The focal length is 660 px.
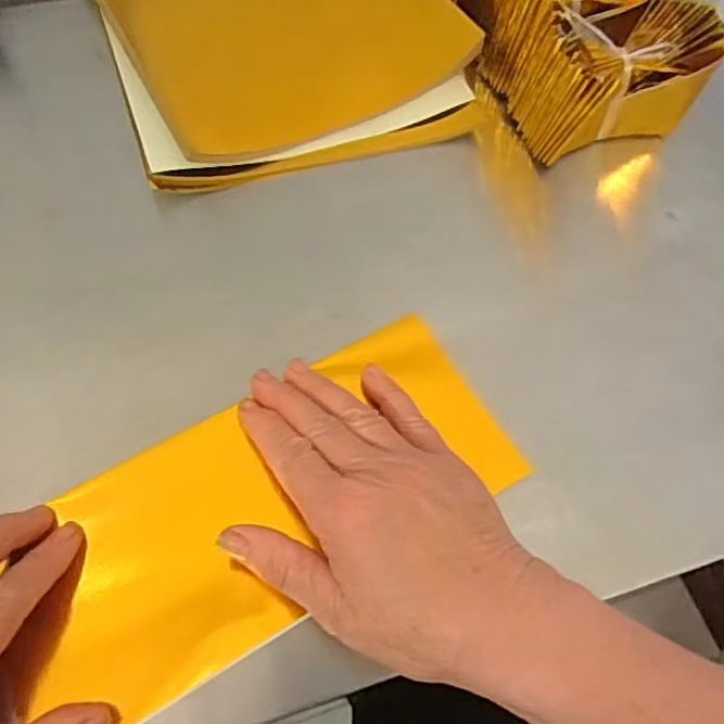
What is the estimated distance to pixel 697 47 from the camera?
38.7cm

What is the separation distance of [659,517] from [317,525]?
17.3cm

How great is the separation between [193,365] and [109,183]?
14.1 centimetres

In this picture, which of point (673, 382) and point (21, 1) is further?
point (21, 1)

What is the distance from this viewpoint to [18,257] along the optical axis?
371mm

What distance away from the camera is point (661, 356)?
0.37 m

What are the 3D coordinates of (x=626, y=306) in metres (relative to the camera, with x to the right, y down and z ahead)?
(0.151, -0.032, 0.381)

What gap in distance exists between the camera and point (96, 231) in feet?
1.27

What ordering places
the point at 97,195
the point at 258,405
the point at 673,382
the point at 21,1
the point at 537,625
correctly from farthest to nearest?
1. the point at 21,1
2. the point at 97,195
3. the point at 673,382
4. the point at 258,405
5. the point at 537,625

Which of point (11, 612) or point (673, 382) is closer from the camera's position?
point (11, 612)

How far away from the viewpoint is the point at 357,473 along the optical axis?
28.6cm

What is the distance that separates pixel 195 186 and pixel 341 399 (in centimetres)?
16.5

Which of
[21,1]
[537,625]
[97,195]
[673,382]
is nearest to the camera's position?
[537,625]

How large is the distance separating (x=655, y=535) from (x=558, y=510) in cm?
4.5

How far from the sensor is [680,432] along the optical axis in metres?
0.35

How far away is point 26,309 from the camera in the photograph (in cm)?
35.4

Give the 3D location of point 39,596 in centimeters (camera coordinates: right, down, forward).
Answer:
(-13.8, 10.0, 27.9)

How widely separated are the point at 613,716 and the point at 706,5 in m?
0.38

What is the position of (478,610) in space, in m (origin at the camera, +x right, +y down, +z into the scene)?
(0.044, 0.095, 0.255)

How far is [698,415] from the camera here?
35.7 centimetres

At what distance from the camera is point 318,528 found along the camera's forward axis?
28.0 centimetres

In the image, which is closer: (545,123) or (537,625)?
(537,625)

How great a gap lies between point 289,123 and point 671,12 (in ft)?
0.79
